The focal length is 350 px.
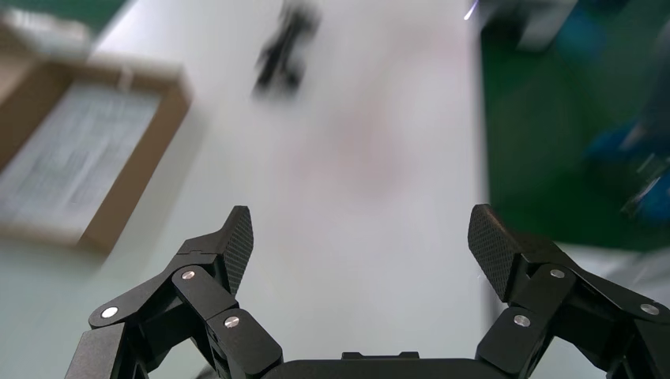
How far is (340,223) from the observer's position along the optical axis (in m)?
0.36

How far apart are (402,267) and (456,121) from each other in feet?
0.67

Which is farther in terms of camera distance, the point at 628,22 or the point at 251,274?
the point at 628,22

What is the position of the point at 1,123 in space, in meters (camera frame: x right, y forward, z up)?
(-0.351, 0.359, 0.074)

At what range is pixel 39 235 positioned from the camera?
13.38 inches

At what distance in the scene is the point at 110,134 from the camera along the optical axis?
0.40m

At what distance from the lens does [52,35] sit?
40.7 centimetres

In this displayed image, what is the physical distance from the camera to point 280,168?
39.0 centimetres

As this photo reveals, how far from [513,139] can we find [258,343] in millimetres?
1493

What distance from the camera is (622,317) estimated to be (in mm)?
91

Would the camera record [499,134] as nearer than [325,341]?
No

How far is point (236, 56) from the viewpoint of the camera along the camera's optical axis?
47.8cm

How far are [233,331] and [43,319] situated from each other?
337mm

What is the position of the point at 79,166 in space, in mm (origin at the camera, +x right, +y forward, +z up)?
(-282, 374, 29)

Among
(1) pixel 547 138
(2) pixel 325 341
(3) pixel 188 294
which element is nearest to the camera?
(3) pixel 188 294

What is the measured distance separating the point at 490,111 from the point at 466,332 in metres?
1.34

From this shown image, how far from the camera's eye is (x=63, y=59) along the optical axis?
409 millimetres

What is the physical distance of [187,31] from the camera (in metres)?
0.50

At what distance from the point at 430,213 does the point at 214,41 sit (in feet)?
1.27

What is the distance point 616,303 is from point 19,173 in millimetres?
500

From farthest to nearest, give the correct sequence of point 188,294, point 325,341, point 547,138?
point 547,138
point 325,341
point 188,294

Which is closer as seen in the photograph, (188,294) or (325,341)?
(188,294)

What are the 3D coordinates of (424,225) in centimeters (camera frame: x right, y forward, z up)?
(9.2, 35.9, -3.3)
